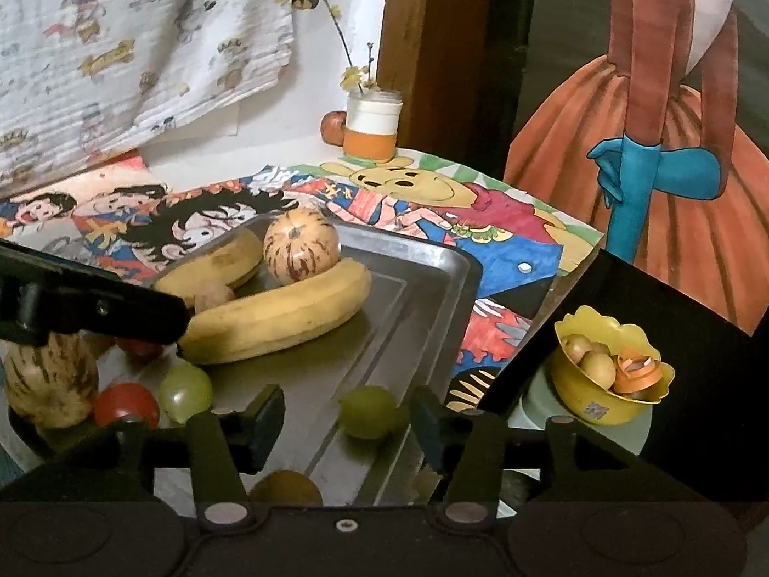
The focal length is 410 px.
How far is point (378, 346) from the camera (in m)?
0.24
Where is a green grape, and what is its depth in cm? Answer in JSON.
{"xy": [370, 412], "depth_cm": 17.2}
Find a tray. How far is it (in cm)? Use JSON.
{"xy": [430, 302], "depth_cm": 27.6}
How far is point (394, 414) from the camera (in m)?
0.18
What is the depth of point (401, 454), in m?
0.16
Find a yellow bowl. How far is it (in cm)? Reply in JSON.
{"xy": [611, 390], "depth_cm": 49.1}
